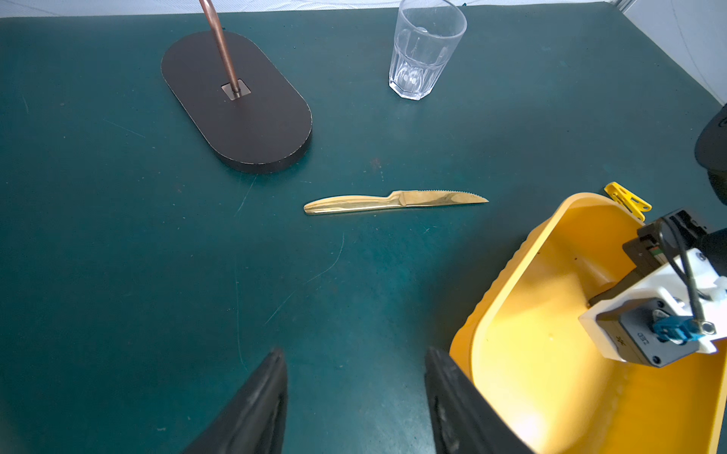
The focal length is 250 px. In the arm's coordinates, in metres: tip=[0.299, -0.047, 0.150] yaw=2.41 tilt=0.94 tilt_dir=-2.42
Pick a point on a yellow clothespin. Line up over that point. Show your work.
Yellow clothespin: at (614, 190)
Where the gripper would land: (335, 361)
Offset right in the picture ≈ 0.363 m
Offset up in the picture ≈ 0.187 m
Picture right, in the arm's axes = (cos(yaw), sin(yaw)) = (cos(2.41), sin(2.41)) = (-0.744, 0.668)
Picture up, in the arm's axes = (-sin(yaw), cos(yaw)) = (-0.668, -0.744)
Move = offset right × picture right + offset up × picture up = 0.363 × (-0.744, 0.668) + 0.187 × (-0.668, -0.744) = (-0.395, 0.103) m
Goal = tip + move = (0.299, -0.047) + (-0.395, 0.103) = (-0.096, 0.056) m
Distance to move = √((-0.395)² + 0.103²) = 0.408 m
Lined up before moving (within 0.02 m)? 0.408 ≥ 0.02, so no
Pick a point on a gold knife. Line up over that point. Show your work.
Gold knife: at (400, 199)
Where the gripper would land: (335, 361)
Offset right in the picture ≈ 0.068 m
Offset up in the picture ≈ 0.155 m
Picture right, in the arm's axes = (cos(yaw), sin(yaw)) = (cos(2.41), sin(2.41)) = (-0.744, 0.668)
Picture up, in the arm's axes = (-sin(yaw), cos(yaw)) = (-0.668, -0.744)
Move = offset right × picture right + offset up × picture up = 0.068 × (-0.744, 0.668) + 0.155 × (-0.668, -0.744) = (-0.154, -0.070) m
Goal = tip + move = (0.299, -0.047) + (-0.154, -0.070) = (0.145, -0.117) m
Distance to move = √((-0.154)² + (-0.070)²) = 0.169 m
Lined up before moving (within 0.02 m)? 0.169 ≥ 0.02, so no
